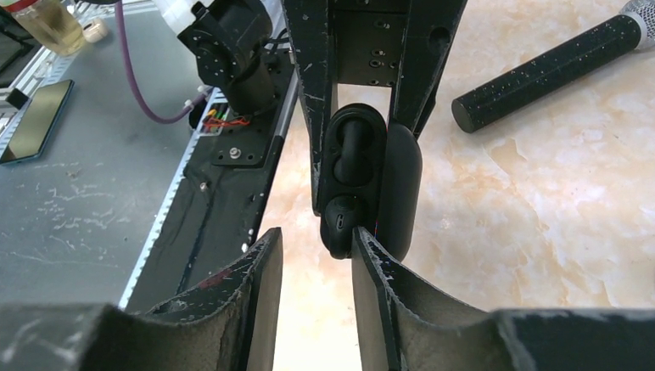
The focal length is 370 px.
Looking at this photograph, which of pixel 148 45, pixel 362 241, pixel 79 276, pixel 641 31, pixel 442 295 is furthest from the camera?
pixel 148 45

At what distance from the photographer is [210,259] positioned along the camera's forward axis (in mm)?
382

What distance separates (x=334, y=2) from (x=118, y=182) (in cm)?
42.7

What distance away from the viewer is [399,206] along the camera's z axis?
0.133 meters

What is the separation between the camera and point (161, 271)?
385 mm

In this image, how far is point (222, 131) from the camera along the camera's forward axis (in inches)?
18.41

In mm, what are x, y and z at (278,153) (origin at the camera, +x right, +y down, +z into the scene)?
(-58, -39, 441)

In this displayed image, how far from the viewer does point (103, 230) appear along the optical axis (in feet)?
1.429

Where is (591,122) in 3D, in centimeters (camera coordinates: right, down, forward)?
(25.8, -6.1, 35.4)

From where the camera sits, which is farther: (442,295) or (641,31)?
(641,31)

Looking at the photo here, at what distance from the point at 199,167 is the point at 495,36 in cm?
39.5

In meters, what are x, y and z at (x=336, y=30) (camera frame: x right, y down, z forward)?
(0.004, -0.071, 0.169)

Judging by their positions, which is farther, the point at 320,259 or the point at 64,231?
the point at 64,231

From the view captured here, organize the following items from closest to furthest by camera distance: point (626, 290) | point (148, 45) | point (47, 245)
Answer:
1. point (626, 290)
2. point (47, 245)
3. point (148, 45)

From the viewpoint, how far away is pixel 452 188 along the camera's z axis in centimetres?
35.6

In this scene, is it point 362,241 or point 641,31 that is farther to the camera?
point 641,31

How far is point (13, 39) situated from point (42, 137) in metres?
2.966

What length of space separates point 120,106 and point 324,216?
0.533 metres

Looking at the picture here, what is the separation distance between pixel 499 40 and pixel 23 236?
0.644 meters

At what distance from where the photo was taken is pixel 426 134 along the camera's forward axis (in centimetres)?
39.7

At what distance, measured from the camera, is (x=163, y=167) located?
0.468 m

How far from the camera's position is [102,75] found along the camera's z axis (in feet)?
2.040

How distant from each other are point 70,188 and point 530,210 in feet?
1.811
